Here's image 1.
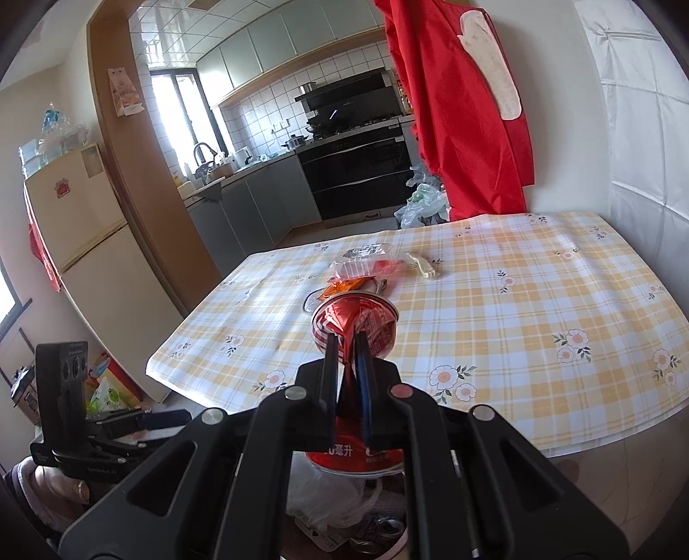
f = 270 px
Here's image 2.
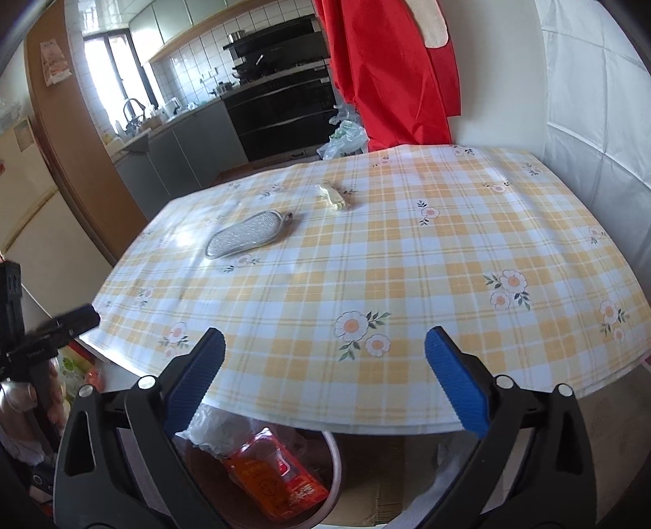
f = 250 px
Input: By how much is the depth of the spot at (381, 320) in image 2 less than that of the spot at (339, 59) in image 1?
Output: 1652 millimeters
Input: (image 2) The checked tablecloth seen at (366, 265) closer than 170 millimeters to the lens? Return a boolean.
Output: false
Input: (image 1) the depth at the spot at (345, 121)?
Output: about 2162 millimeters
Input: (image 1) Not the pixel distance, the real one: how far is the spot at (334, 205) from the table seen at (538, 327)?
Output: about 2119 millimeters
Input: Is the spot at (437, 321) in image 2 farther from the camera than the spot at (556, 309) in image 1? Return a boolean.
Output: false
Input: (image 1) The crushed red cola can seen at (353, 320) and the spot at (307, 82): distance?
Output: about 2827 millimeters
